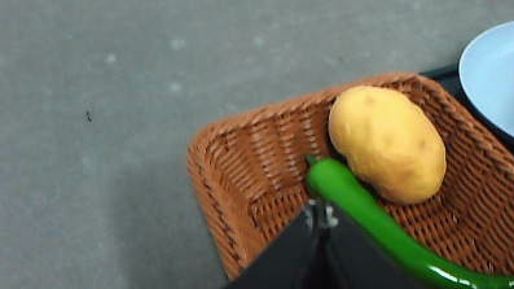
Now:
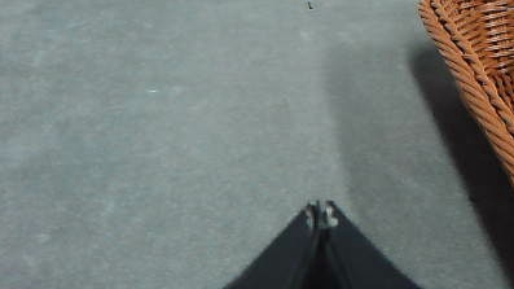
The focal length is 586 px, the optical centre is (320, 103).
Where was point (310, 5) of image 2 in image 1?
[88, 117]
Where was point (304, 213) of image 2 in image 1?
on the gripper
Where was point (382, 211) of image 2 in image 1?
out of view
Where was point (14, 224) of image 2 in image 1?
out of view
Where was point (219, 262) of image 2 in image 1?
out of view
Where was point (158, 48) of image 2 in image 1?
out of view
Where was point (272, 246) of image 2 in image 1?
on the gripper
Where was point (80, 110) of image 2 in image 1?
out of view
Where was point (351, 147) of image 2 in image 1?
out of view
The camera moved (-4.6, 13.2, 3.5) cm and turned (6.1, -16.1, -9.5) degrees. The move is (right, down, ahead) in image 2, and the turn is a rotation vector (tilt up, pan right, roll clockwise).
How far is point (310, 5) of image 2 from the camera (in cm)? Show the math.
Match in image 1: (88, 117)
Lens distortion: small
Corrected for the turn = (88, 117) rotated by (-6.1, 16.1, 9.5) degrees = (258, 154)
Disparity in y = 154 − 5 = 149 px
Pixels from centre = 154 − 103 = 51 px
Depth = (focal length × move down − pixels from centre × move ahead) / disparity = (586 × 13.2 − 51 × 3.5) / 149 = (7735.2 − 178.5) / 149 = 7556.7 / 149 = 50.7 cm
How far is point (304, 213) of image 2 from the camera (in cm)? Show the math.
Match in image 1: it moves with the camera, so can't triangulate
Depth by eye ≈ 12.4 cm
